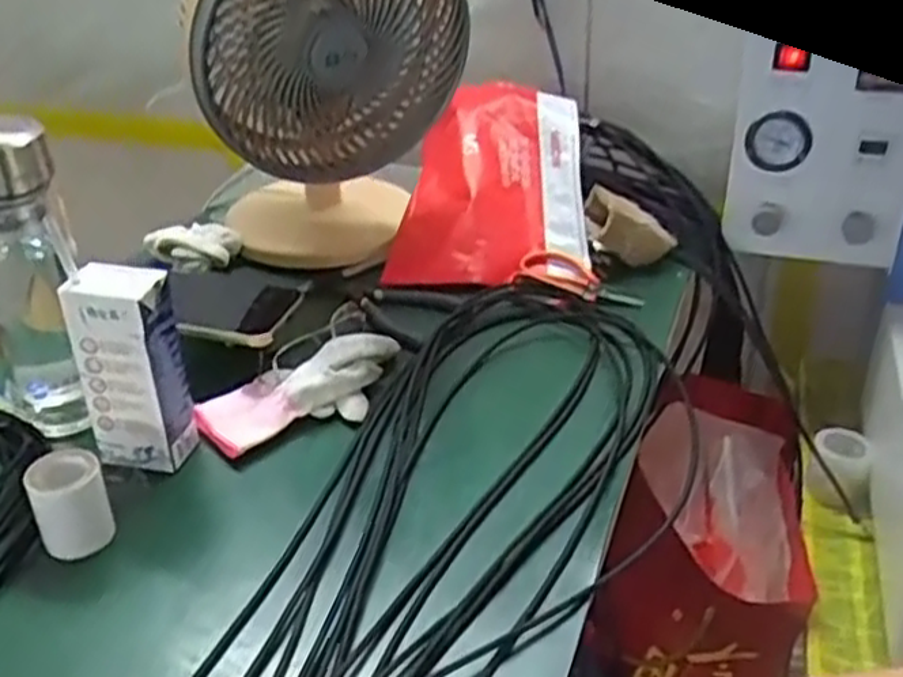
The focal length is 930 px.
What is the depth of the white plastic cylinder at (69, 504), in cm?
55.4
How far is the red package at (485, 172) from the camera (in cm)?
88.7
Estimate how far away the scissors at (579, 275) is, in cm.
81.4
